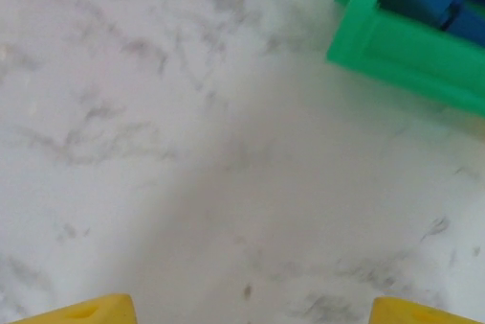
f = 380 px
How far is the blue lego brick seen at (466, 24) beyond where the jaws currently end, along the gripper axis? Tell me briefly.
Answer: Roughly 5.9 inches.
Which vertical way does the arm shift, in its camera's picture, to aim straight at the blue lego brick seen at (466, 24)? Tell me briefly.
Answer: Up, in the image.
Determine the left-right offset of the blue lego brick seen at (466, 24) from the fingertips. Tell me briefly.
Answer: 4.4 inches right or so.
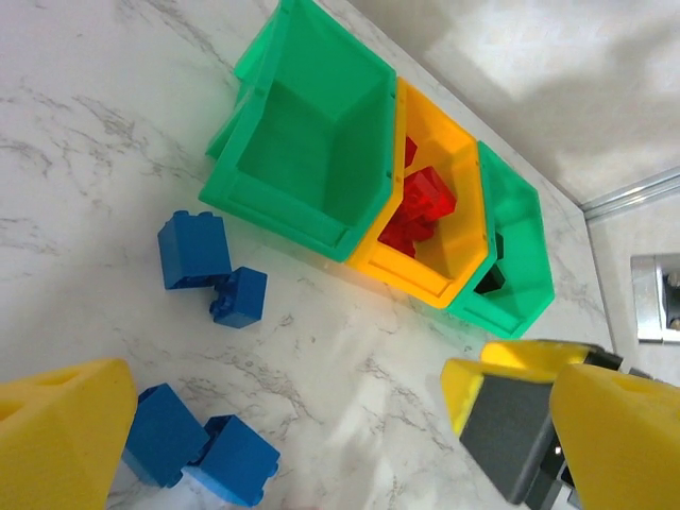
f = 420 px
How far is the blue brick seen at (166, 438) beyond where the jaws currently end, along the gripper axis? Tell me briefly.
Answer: Roughly 2.5 inches.
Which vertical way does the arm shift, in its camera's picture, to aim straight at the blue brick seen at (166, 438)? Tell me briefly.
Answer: Down, in the image.
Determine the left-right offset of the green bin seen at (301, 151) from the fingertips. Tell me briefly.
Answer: 1.6 inches left or so.
